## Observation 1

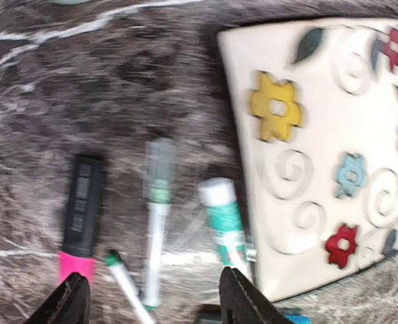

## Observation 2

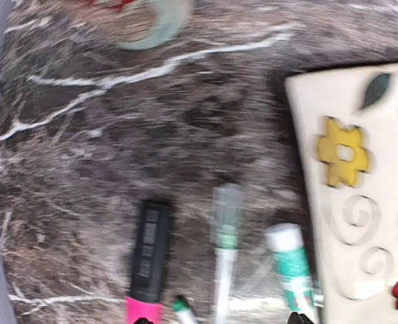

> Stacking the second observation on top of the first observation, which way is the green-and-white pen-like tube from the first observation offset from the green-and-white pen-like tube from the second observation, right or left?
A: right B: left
B
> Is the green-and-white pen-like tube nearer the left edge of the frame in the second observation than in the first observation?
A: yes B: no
B
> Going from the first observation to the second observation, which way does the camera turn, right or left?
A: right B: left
B
